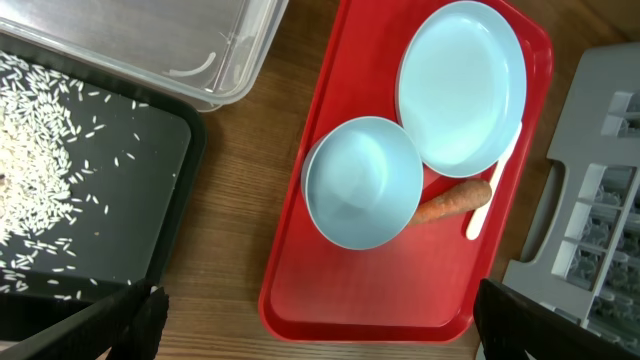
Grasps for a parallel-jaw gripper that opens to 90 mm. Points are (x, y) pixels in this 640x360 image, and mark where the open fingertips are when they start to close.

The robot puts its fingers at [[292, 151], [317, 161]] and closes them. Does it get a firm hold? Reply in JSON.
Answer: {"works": true}

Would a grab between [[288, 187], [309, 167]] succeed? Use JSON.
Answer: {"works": false, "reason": "slips"}

